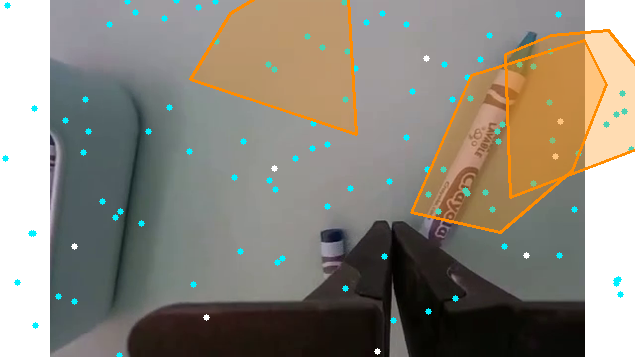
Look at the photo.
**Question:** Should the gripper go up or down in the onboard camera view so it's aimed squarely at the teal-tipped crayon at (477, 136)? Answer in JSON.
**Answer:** {"value": "up"}

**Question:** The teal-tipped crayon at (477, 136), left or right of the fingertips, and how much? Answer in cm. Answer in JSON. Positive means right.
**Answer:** {"right_cm": 2.6}

